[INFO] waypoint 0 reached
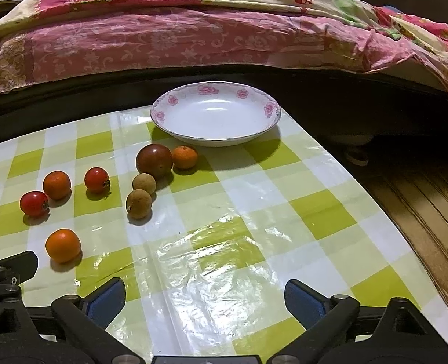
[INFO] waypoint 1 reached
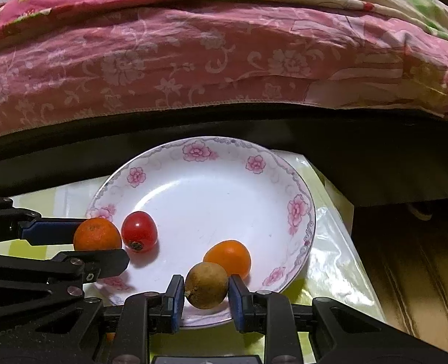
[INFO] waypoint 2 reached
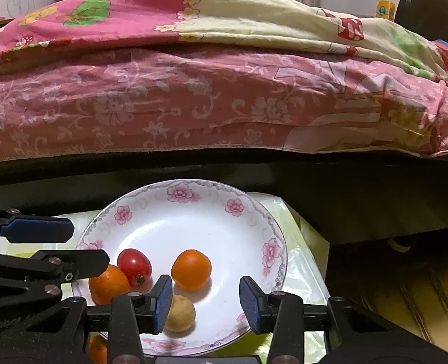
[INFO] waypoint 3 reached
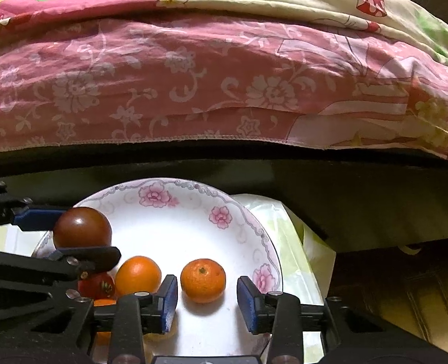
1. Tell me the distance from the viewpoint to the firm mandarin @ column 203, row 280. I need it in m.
Roughly 0.161 m.
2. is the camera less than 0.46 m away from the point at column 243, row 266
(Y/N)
Y
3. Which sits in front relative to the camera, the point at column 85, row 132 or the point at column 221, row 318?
Should be the point at column 221, row 318.
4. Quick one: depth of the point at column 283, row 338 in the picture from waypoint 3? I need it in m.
It's about 0.063 m away.
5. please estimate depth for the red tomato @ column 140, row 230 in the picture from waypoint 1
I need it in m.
The red tomato @ column 140, row 230 in the picture from waypoint 1 sits about 0.193 m away.
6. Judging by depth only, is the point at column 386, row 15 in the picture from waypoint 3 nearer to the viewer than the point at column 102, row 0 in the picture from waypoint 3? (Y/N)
N
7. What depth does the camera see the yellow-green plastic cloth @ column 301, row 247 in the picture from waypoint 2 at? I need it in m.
It's roughly 0.253 m from the lens.
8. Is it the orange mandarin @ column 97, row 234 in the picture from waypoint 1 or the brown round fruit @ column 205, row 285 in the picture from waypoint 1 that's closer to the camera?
The closer one is the brown round fruit.
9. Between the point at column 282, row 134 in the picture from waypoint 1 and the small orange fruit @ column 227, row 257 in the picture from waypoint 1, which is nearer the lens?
The small orange fruit @ column 227, row 257 in the picture from waypoint 1 is closer.
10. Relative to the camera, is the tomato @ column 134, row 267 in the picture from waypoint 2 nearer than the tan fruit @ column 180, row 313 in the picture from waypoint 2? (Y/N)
N
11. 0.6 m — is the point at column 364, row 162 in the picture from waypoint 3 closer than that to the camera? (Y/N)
Y
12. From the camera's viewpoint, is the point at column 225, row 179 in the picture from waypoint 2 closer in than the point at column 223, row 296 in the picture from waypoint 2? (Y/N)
N
